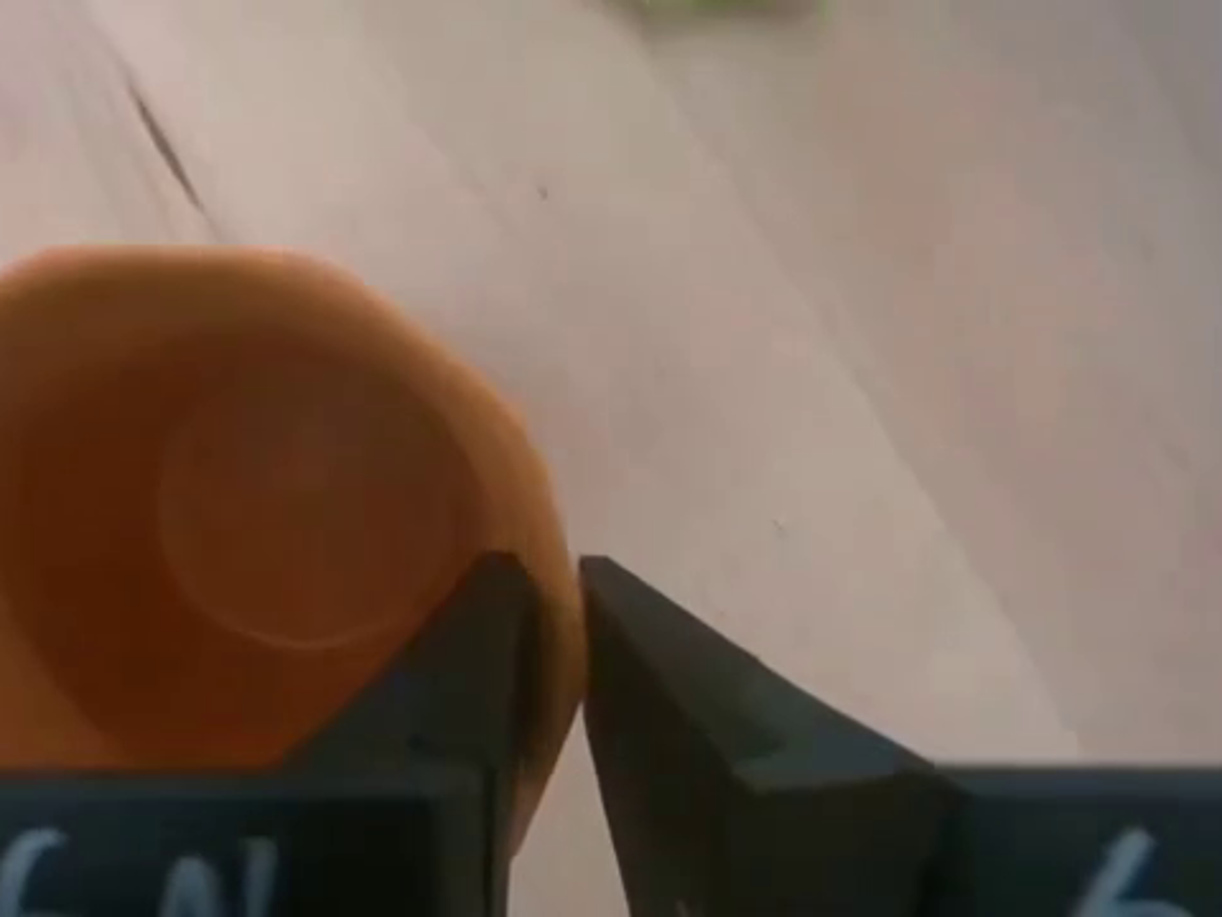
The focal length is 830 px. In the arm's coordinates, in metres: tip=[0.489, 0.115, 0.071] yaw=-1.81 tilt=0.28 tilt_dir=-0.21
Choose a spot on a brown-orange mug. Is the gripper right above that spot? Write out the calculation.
Brown-orange mug: pixel (156, 533)
Where the gripper would land: (542, 515)
Error right in the picture ~ -0.074 m
Error up in the picture ~ 0.000 m
Picture right, in the arm's axes = (cos(yaw), sin(yaw)) = (cos(-1.81), sin(-1.81)) = (-0.237, -0.972)
Picture up, in the arm's axes = (-sin(yaw), cos(yaw)) = (0.972, -0.237)
Move = error right * picture right + error up * picture up = -0.074 * (-0.237, -0.972) + 0.000 * (0.972, -0.237) = (0.018, 0.072) m
Goal = tip + move = (0.489, 0.115) + (0.018, 0.072) = (0.507, 0.187) m
Length of the move = sqrt(0.018**2 + 0.072**2) = 0.074 m
Lined up (within 0.02 m)? 0.074 >= 0.02, so no
